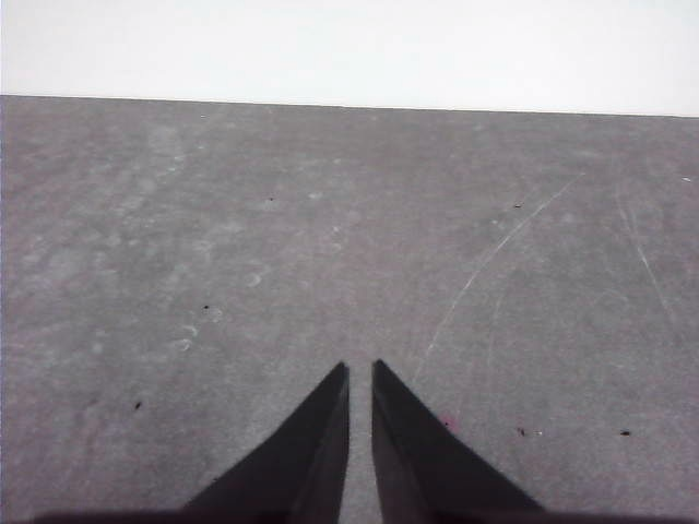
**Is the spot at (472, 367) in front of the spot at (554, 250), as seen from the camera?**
Yes.

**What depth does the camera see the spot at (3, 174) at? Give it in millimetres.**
479 mm.

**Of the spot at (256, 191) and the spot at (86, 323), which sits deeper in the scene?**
The spot at (256, 191).

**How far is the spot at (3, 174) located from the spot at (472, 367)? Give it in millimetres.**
476 mm.

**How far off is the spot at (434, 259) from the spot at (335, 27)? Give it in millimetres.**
400 mm.

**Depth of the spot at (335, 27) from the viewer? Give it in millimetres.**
633 mm.

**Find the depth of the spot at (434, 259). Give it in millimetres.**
380 mm.

